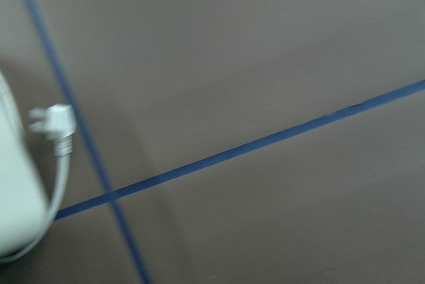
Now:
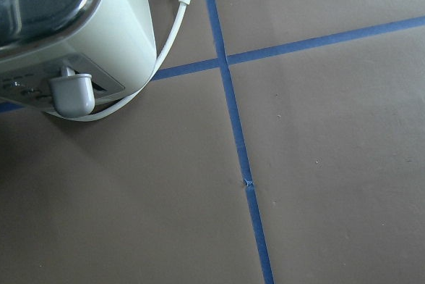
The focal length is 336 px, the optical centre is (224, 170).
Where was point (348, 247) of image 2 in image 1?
out of view
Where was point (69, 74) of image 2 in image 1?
out of view
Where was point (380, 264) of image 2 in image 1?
out of view
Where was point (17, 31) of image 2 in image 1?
out of view
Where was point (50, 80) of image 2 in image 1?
out of view
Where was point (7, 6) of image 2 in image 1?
out of view
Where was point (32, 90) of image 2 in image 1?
out of view
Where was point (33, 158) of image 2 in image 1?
out of view
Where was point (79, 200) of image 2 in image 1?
out of view
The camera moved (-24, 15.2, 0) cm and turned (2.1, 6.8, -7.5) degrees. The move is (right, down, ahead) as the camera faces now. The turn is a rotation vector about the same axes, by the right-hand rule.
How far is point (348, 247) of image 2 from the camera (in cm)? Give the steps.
Match in image 1: out of view, so can't triangulate
Depth: about 36.3 cm
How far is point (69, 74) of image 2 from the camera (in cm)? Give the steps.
Match in image 1: out of view, so can't triangulate
Depth: about 22.1 cm
